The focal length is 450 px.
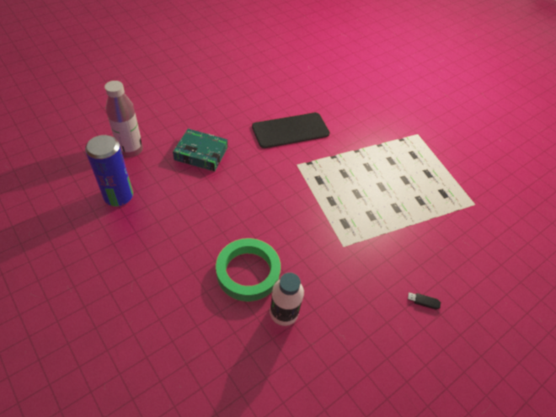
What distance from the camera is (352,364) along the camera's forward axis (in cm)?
67.5

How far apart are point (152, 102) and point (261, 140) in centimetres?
27.0

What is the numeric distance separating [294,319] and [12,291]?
44.5 cm

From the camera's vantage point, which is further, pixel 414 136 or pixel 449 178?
pixel 414 136

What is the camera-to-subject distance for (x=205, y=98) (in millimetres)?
1020

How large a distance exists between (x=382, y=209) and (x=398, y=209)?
30 mm

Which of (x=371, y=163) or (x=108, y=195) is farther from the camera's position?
(x=371, y=163)

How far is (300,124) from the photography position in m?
0.979

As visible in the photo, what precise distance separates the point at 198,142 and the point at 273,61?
0.360m

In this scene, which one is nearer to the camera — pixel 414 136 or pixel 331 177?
pixel 331 177

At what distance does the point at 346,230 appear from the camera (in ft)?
2.704

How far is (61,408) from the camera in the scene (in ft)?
2.002

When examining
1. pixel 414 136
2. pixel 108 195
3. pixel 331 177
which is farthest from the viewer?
pixel 414 136

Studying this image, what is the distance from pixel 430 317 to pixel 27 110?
90.0cm

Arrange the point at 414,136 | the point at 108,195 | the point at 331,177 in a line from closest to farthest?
the point at 108,195
the point at 331,177
the point at 414,136

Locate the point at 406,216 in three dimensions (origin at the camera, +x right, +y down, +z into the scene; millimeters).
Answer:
(247, 14, 855)

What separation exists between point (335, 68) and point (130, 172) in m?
0.577

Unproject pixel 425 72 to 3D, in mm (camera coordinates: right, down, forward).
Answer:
(380, -349, 1145)

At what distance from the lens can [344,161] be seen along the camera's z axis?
36.67 inches

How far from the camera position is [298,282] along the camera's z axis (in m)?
0.638

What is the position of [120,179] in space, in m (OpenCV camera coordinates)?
(-0.270, -0.049, 0.771)

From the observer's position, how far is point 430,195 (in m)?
0.891

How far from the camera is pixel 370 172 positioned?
91.8 centimetres
